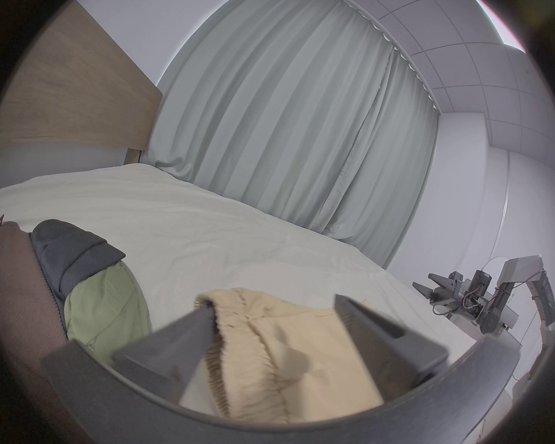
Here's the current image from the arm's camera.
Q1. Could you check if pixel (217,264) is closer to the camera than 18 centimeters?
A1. No

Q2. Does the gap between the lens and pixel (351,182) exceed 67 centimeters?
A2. Yes

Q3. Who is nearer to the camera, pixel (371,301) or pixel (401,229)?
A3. Pixel (371,301)

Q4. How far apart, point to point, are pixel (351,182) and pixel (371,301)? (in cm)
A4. About 103.8 centimeters

